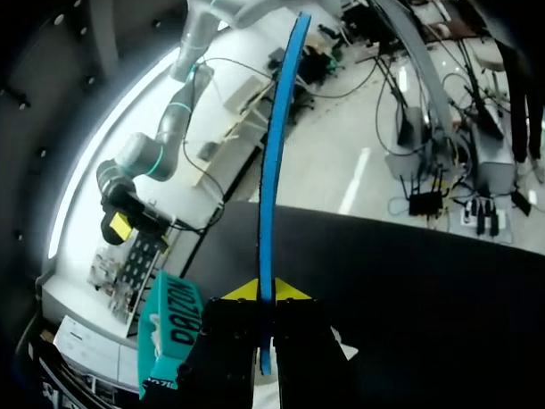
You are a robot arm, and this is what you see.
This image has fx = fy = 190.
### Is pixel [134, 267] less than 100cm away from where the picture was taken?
No.

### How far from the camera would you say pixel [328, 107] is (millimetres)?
~2429mm.

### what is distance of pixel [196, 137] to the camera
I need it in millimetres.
~2789mm.

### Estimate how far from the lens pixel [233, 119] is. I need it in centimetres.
~308.8cm.

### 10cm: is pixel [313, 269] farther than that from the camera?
Yes.

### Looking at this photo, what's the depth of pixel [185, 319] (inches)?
~15.7in.

